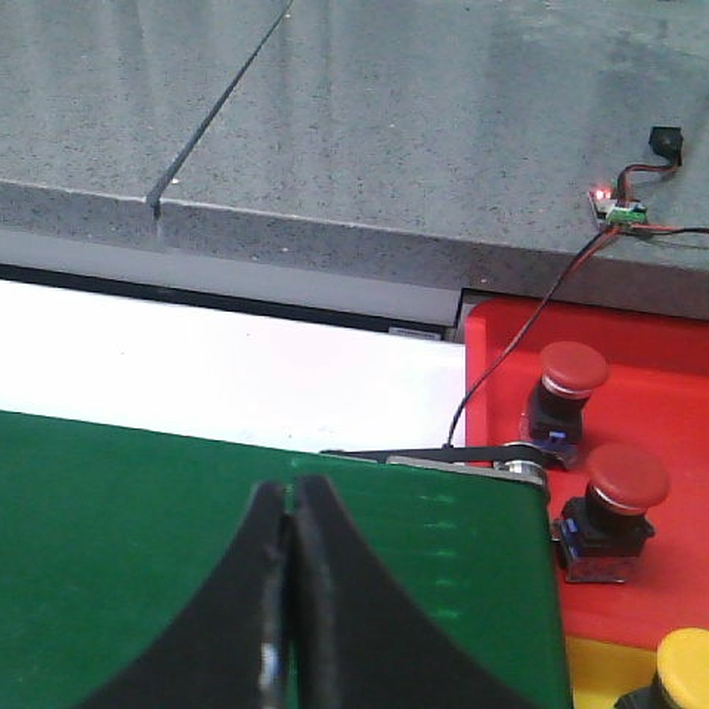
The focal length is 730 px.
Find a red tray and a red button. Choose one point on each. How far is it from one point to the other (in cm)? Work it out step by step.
Red tray: pixel (683, 395), depth ≈ 50.3 cm
Red button: pixel (575, 365), depth ≈ 40.9 cm
Offset across the image ≈ 11.2 cm
Depth offset = 50.3 - 40.9 = 9.4 cm
Straight-line distance = sqrt(offset across the image^2 + depth offset^2) = sqrt(11.2^2 + 9.4^2) = 14.6 cm
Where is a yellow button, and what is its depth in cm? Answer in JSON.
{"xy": [705, 672], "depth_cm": 27.7}
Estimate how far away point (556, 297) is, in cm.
49.0
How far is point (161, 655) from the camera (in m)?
0.069
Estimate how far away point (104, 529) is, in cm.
33.0
